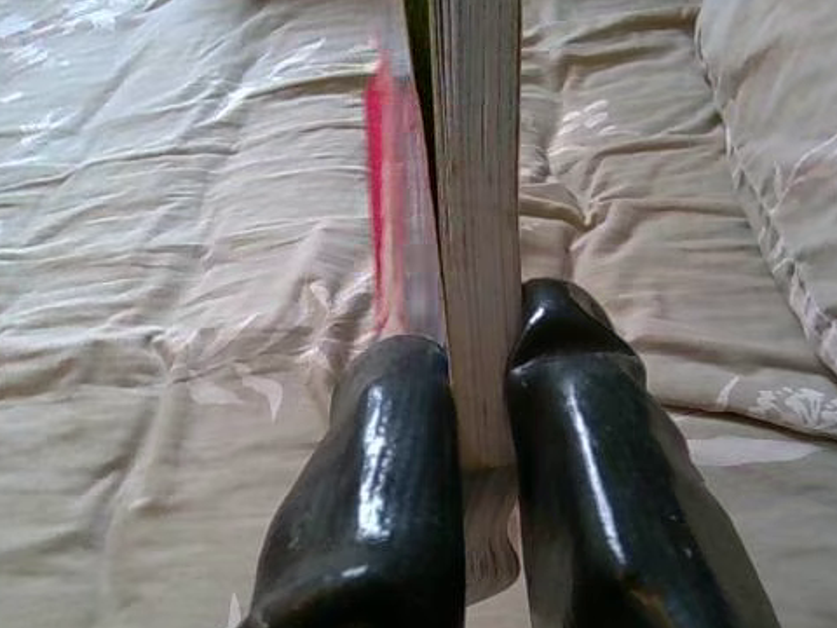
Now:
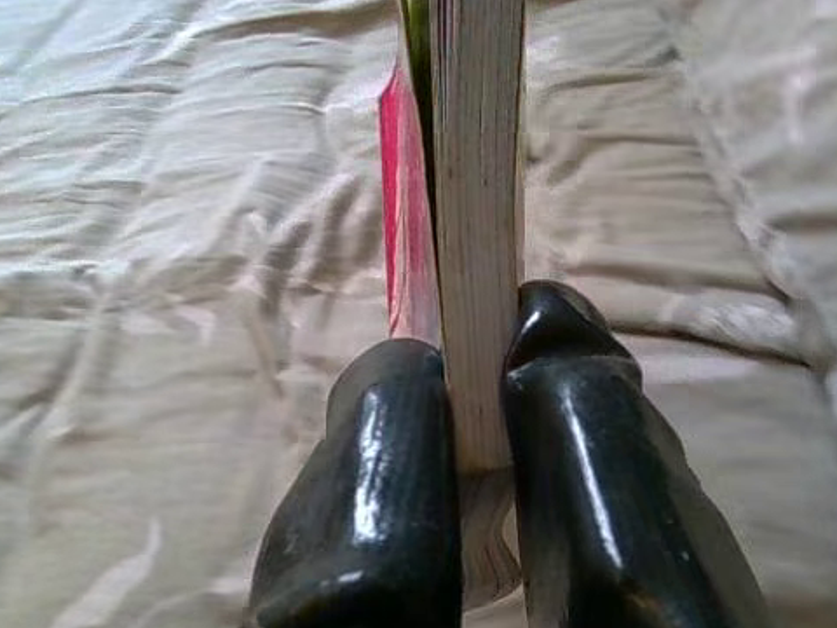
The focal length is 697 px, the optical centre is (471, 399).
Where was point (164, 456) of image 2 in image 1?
[240, 530]
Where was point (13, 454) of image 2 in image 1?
[93, 523]
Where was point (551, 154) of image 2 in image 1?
[602, 222]
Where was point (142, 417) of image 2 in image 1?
[216, 490]
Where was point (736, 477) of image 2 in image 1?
[798, 565]
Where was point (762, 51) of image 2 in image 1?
[816, 137]
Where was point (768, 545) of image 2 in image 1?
out of view
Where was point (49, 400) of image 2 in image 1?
[125, 468]
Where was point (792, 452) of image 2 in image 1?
out of view
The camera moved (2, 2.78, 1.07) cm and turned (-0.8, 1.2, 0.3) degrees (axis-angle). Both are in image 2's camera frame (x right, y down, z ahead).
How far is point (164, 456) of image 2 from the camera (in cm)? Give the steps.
Match in image 1: (240, 530)
Lens distortion: small
Corrected for the turn = (240, 530) rotated by (0.8, -1.2, -0.3) degrees = (225, 522)
Shift in y = 522 - 456 = 66 px
Pixels from centre = 522 - 399 = 123 px
Depth = (focal length * move down - pixels from centre * move ahead) / shift = (697 * 2.78 - 123 * 1.07) / 66 = (1937.66 - 131.61) / 66 = 1806.05 / 66 = 27.4 cm
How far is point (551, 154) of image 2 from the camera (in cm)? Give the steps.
Match in image 1: (602, 222)
Lens distortion: small
Corrected for the turn = (602, 222) rotated by (0.8, -1.2, -0.3) degrees = (586, 212)
Shift in y = 212 - 154 = 58 px
Pixels from centre = 212 - 399 = -187 px
Depth = (focal length * move down - pixels from centre * move ahead) / shift = (697 * 2.78 - (-187) * 1.07) / 58 = (1937.66 - (-200.09)) / 58 = 2137.75 / 58 = 36.9 cm
